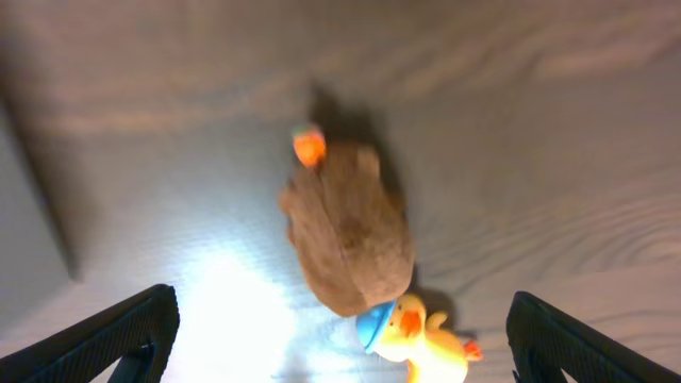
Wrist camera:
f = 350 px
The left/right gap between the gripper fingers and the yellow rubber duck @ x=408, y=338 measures 53 mm to the right.
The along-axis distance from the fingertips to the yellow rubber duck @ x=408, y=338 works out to 121 mm.
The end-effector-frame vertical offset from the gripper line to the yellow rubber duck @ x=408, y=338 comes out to 142 mm down.
